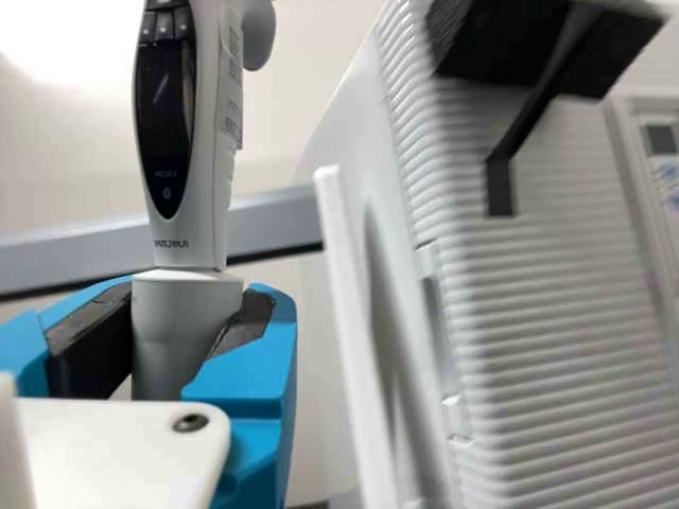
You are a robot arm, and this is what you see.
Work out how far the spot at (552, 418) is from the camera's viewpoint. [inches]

9.5 in.

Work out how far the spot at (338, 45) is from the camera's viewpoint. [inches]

42.4 in.

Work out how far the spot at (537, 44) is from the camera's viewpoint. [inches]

8.8 in.

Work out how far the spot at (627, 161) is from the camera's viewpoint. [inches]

11.2 in.

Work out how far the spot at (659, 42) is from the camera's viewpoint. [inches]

12.5 in.

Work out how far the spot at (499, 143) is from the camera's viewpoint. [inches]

10.0 in.

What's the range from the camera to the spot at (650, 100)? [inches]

11.9 in.

